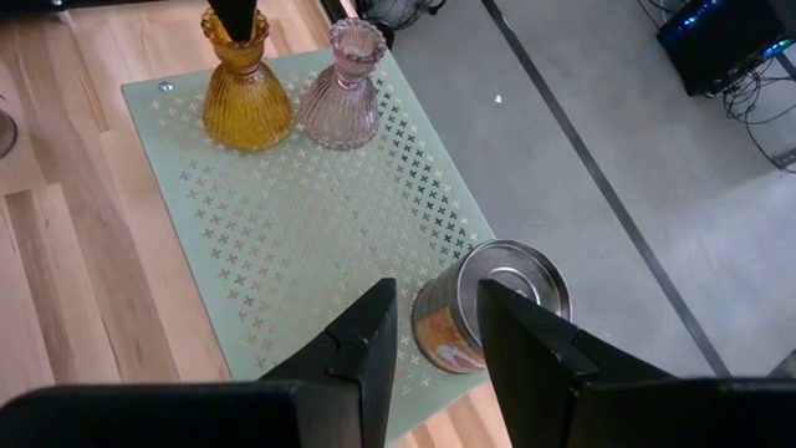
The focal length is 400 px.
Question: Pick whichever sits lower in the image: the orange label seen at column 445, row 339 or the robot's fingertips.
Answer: the orange label seen at column 445, row 339

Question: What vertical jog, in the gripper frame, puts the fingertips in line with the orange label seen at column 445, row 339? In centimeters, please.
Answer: 9.9 centimeters down

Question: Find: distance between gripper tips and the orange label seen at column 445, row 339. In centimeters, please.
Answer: 15.1 centimeters

